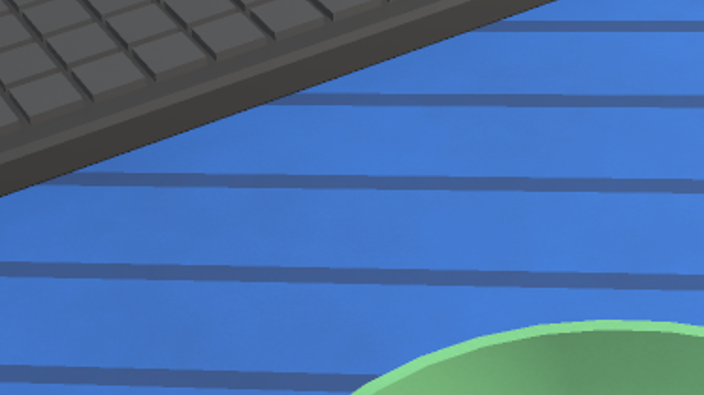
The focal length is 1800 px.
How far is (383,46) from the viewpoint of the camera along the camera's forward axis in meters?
0.527

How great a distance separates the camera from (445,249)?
46.1cm

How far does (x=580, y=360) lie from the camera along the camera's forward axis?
0.358 meters

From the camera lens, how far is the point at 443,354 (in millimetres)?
351
